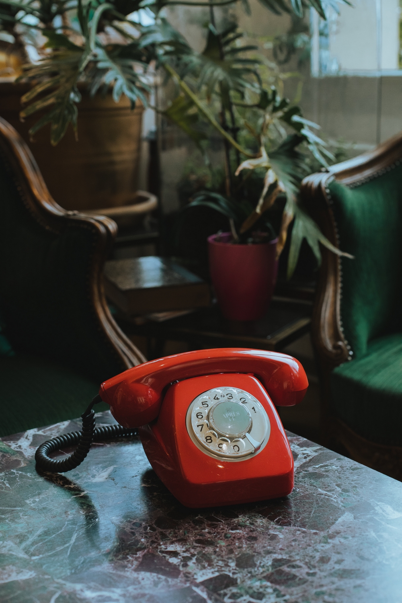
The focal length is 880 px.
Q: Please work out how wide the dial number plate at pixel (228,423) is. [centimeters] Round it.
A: 9 cm
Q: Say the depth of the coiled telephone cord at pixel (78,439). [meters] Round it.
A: 1.02 m
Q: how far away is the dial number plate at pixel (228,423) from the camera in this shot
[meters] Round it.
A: 0.89 m
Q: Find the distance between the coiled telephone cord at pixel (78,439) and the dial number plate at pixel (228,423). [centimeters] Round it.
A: 22 cm
